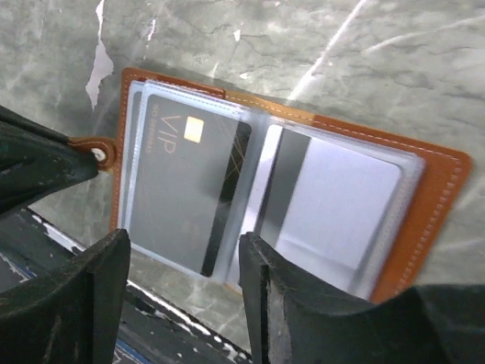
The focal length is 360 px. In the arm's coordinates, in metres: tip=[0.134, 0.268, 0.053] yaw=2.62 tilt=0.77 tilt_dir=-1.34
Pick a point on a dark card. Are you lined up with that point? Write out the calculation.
Dark card: at (192, 147)
Where the gripper would land if it went straight down: (227, 209)
Gap right in the picture ≈ -0.019 m
Gap up in the picture ≈ 0.028 m
Picture right, in the arm's axes = (cos(yaw), sin(yaw)) = (cos(2.62), sin(2.62)) = (-0.867, 0.498)
Picture up, in the arm's axes = (-sin(yaw), cos(yaw)) = (-0.498, -0.867)
Move = gap right × picture right + gap up × picture up = -0.019 × (-0.867, 0.498) + 0.028 × (-0.498, -0.867) = (0.003, -0.034) m
New position = tip + move = (0.134, 0.268) + (0.003, -0.034) = (0.137, 0.234) m
Distance to move = √(0.003² + (-0.034)²) = 0.034 m
Lined up (within 0.02 m)? 0.034 ≥ 0.02, so no
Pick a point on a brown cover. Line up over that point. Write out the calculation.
Brown cover: at (446, 170)
Where the gripper would land if it went straight down: (227, 209)
Gap right in the picture ≈ 0.083 m
Gap up in the picture ≈ 0.030 m
Picture right, in the arm's axes = (cos(yaw), sin(yaw)) = (cos(2.62), sin(2.62)) = (-0.867, 0.498)
Picture up, in the arm's axes = (-sin(yaw), cos(yaw)) = (-0.498, -0.867)
Move = gap right × picture right + gap up × picture up = 0.083 × (-0.867, 0.498) + 0.030 × (-0.498, -0.867) = (-0.087, 0.015) m
New position = tip + move = (0.134, 0.268) + (-0.087, 0.015) = (0.047, 0.283) m
Distance to move = √((-0.087)² + 0.015²) = 0.088 m
Lined up before moving (within 0.02 m)? 0.088 ≥ 0.02, so no
